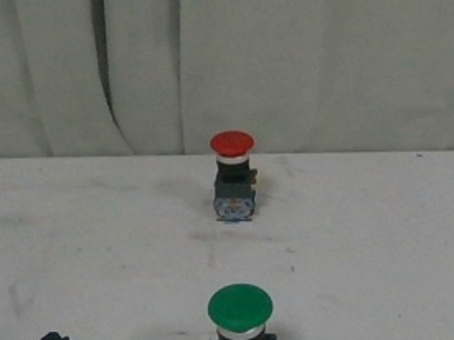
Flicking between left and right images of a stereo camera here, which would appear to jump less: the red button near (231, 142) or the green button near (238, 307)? The red button.
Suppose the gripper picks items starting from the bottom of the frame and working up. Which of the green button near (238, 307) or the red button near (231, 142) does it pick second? The red button.
